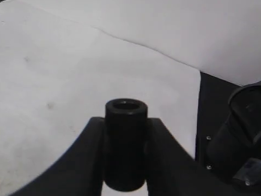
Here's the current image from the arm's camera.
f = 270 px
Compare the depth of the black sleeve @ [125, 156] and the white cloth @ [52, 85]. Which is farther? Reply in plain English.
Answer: The white cloth lies farther out.
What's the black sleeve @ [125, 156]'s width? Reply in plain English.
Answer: About 1.5 cm.
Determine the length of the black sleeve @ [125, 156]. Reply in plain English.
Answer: I'd say 3.5 cm.
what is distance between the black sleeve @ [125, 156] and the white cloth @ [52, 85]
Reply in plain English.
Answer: About 47.1 cm, straight-line.
